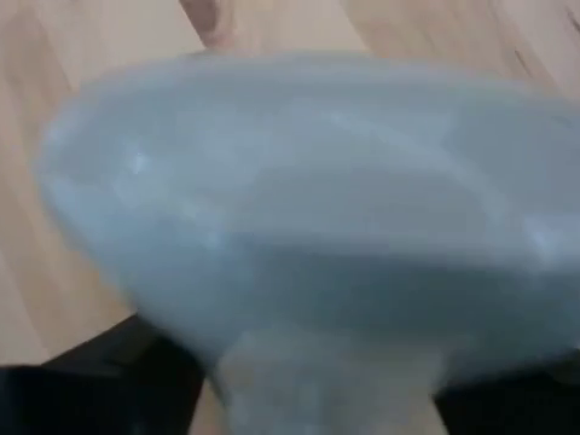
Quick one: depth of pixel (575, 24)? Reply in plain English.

Relative to the camera, pixel (575, 24) sits at a depth of 4.7 in.

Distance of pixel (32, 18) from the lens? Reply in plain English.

The camera depth at pixel (32, 18) is 4.9 in.

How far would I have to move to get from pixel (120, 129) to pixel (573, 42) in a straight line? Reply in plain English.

Going straight from pixel (120, 129) to pixel (573, 42) covers 5.3 in.

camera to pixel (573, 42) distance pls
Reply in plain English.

The camera is separated from pixel (573, 42) by 4.7 in.

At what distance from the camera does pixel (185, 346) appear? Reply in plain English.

The camera's distance to pixel (185, 346) comes out to 2.7 in.

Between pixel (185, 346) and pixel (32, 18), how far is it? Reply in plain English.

As the crow flies, pixel (32, 18) to pixel (185, 346) is 4.9 in.

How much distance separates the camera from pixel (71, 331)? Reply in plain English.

Along the camera's viewing axis, pixel (71, 331) is 4.3 in out.

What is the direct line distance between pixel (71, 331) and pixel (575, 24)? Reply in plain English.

The direct distance between pixel (71, 331) and pixel (575, 24) works out to 6.8 in.

